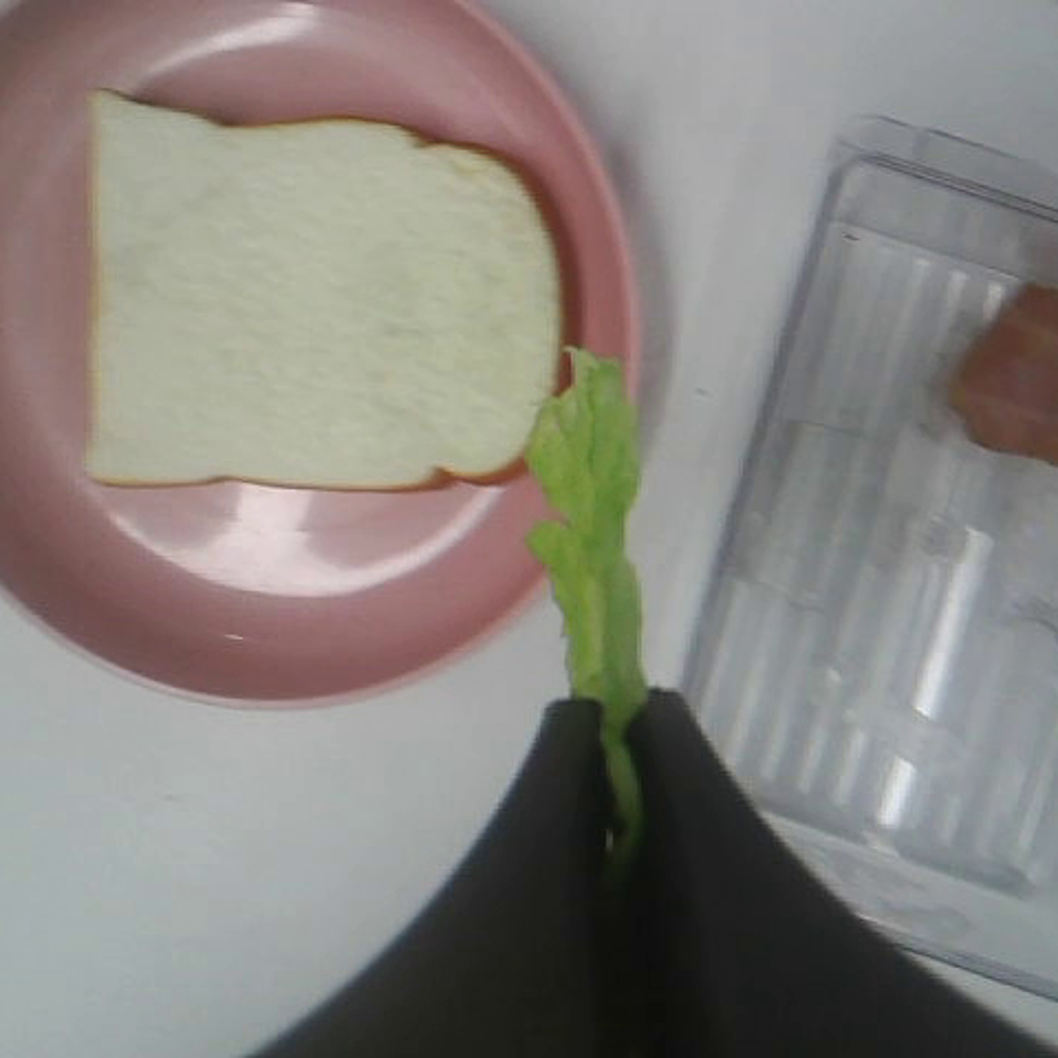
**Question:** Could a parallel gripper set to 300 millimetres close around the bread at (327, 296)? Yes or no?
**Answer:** Yes.

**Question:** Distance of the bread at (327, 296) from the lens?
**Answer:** The bread at (327, 296) is at a depth of 302 millimetres.

